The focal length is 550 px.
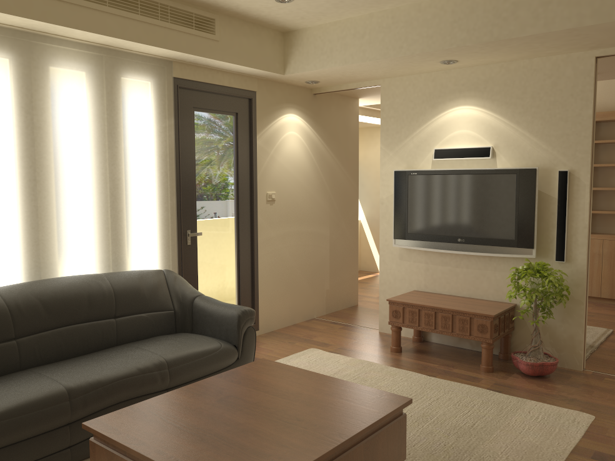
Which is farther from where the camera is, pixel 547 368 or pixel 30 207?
pixel 547 368

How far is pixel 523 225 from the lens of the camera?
15.3 feet

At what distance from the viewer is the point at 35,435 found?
2.92m

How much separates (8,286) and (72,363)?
665mm

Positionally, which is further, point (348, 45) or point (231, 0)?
point (348, 45)

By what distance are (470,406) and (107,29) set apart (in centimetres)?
368

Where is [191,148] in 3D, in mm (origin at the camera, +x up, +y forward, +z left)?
(726, 4947, 1032)

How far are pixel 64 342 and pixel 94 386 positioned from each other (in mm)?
608

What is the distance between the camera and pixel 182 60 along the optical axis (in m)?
4.71

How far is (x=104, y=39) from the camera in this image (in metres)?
3.99

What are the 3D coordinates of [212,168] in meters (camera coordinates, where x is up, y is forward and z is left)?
(0.57, 5.19, 0.89)

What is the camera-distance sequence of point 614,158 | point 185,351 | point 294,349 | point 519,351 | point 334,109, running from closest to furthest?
point 185,351 → point 519,351 → point 294,349 → point 334,109 → point 614,158

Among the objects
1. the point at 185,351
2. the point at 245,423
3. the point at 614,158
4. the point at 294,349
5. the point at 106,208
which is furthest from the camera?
the point at 614,158

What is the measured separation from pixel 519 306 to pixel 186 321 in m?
2.86

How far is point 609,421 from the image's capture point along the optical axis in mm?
3609

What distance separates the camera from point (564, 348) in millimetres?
4647

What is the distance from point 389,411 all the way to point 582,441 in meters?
1.52

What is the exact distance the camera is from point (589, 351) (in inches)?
199

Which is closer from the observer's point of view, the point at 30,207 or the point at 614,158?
the point at 30,207

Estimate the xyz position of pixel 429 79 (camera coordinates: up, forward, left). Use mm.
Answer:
(1432, 5253, -1154)

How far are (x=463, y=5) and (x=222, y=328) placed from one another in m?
3.03

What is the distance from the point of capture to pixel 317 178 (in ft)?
20.7

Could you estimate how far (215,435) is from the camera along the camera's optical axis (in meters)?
2.40
